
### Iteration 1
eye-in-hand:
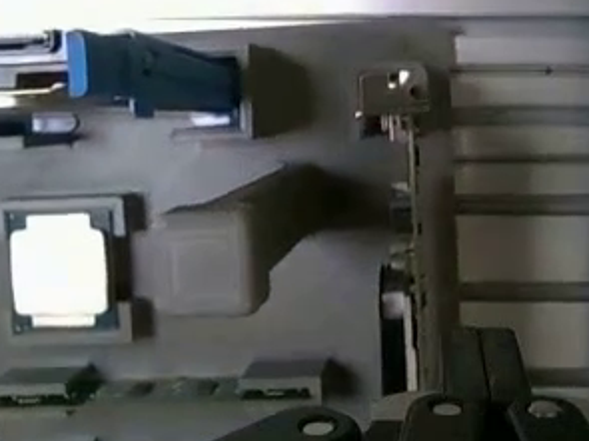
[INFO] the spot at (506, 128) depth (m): 0.34
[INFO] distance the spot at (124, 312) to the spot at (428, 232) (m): 0.14

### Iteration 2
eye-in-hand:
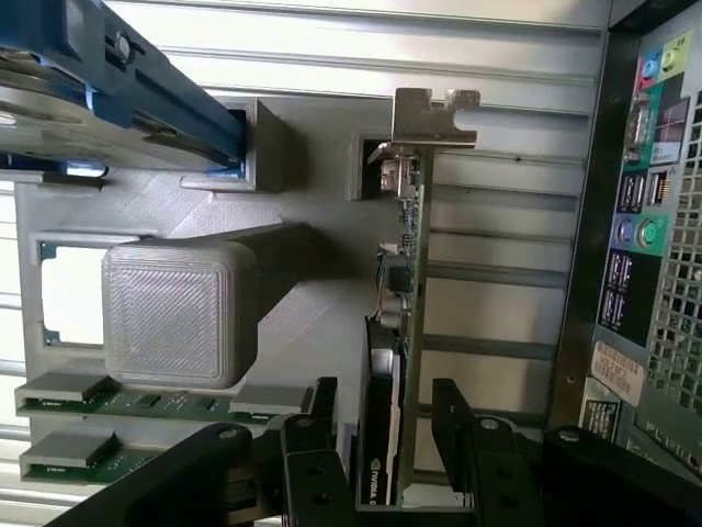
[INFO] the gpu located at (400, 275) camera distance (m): 0.15
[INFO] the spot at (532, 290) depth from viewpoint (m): 0.23
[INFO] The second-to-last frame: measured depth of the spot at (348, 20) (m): 0.34
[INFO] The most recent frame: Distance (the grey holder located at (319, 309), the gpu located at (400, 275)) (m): 0.08
